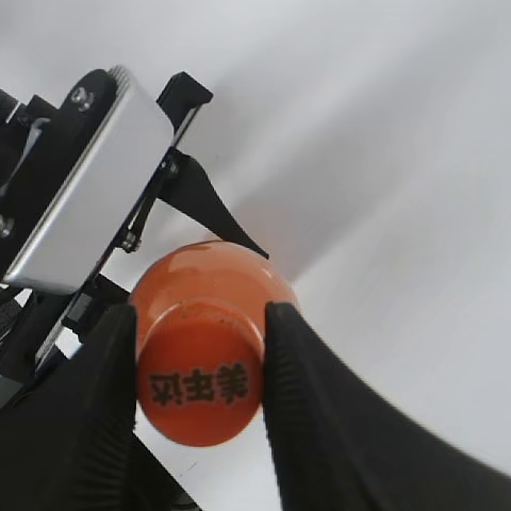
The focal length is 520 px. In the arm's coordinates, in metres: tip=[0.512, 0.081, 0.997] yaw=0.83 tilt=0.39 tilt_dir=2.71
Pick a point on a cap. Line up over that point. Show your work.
Cap: pixel (200, 397)
Going straight down, the gripper lands at: (203, 345)
Gap right in the picture ≈ 0.000 m
Gap up in the picture ≈ -0.009 m
Picture right, in the arm's axes = (cos(yaw), sin(yaw)) = (cos(0.83), sin(0.83)) = (0.675, 0.738)
Picture up, in the arm's axes = (-sin(yaw), cos(yaw)) = (-0.738, 0.675)
Move = gap right × picture right + gap up × picture up = 0.000 × (0.675, 0.738) + (-0.009) × (-0.738, 0.675) = (0.007, -0.006) m
Target = tip + move = (0.512, 0.081) + (0.007, -0.006) = (0.519, 0.075) m
Length of the move = √(0.007² + (-0.006)²) = 0.009 m
Lined up to begin with (within 0.02 m)? 0.009 < 0.02, so yes
